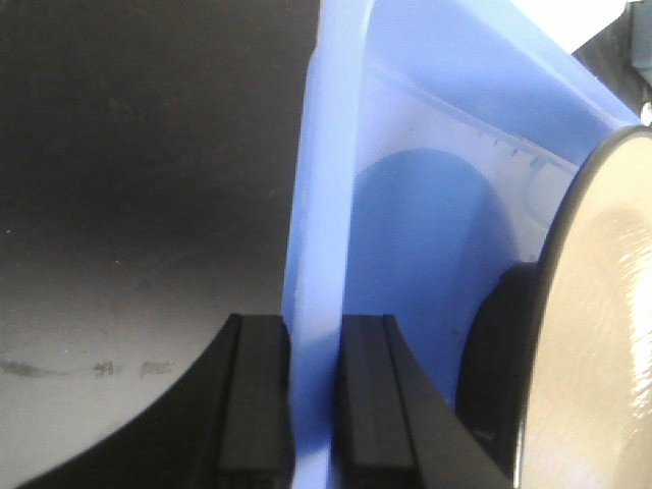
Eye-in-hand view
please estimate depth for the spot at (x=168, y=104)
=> 32.6cm.
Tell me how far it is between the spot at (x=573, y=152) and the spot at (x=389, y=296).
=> 12.6cm.
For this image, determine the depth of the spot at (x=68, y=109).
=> 28.9cm.
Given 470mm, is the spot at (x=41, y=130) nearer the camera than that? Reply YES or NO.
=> YES.
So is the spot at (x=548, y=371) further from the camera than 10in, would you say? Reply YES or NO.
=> NO.
